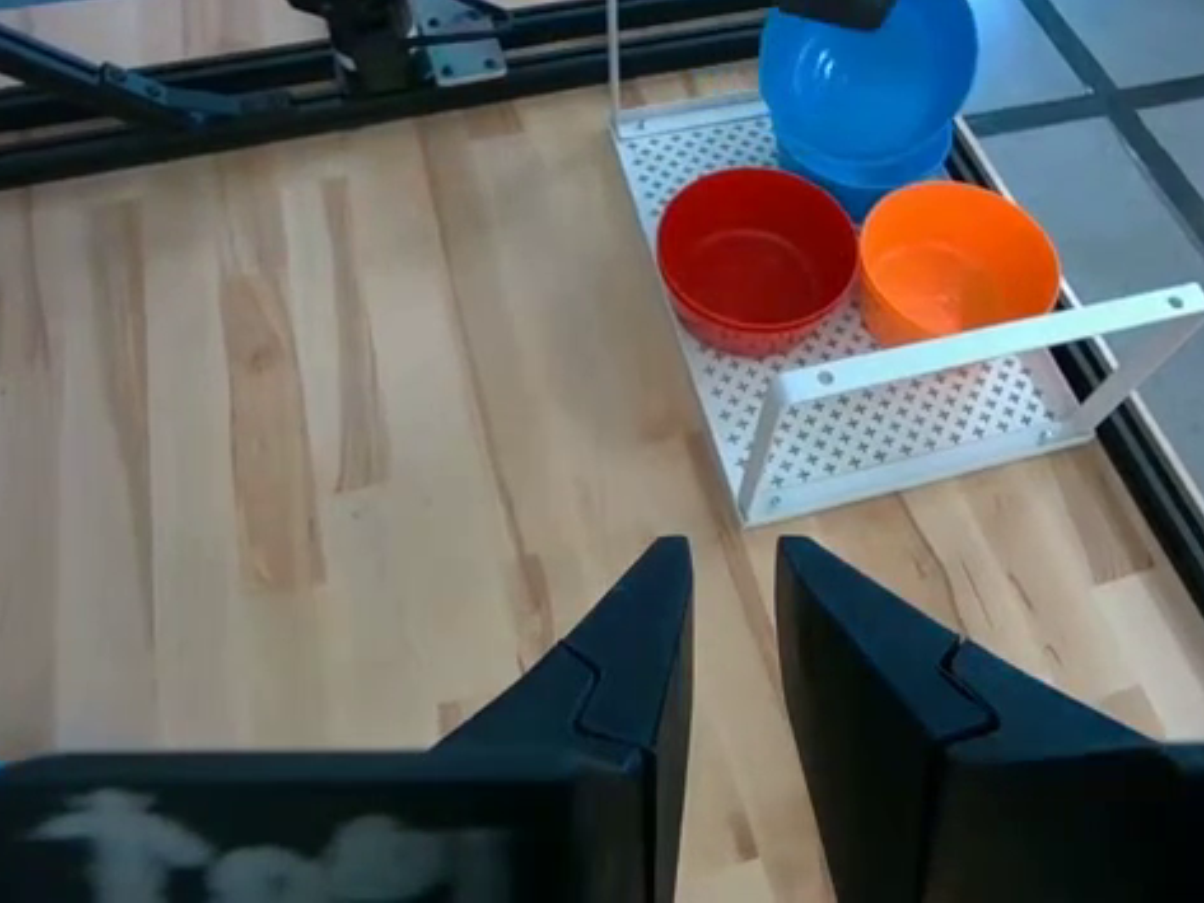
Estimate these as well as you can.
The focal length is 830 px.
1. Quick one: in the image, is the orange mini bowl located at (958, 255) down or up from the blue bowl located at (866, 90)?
Down.
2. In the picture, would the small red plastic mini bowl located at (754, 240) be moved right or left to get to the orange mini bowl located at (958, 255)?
Right.
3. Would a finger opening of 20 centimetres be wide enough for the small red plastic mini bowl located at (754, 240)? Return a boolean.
True
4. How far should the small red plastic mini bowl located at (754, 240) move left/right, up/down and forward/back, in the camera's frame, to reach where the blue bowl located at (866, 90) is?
7.1 centimetres to the right / 9.4 centimetres up / 1.0 centimetres back.
